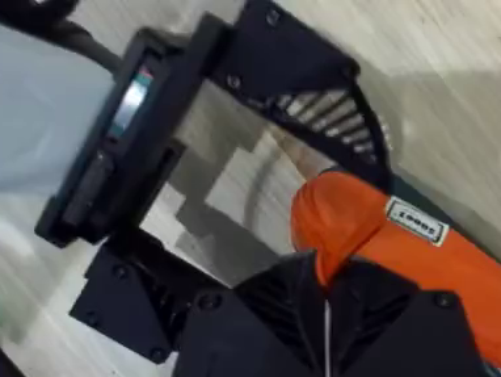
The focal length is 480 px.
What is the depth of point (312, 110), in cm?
21.2
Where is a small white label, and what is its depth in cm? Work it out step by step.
Pixel: (405, 216)
Endpoints: (387, 205), (444, 237)
Apparent span = √((444 - 387)² + (237 - 205)²) = 65 px
Actual span ≈ 3.6 cm
Depth = focal length × actual span / apparent span = 480 × 3.6 / 65 = 26.6 cm
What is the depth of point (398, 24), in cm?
28.9
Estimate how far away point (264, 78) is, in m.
0.194
